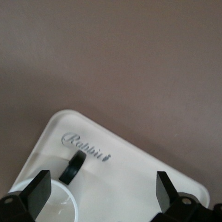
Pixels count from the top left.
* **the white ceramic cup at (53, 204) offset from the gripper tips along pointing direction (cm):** 13.3
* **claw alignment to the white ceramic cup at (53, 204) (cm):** 9.6 to the left; 10.7 down
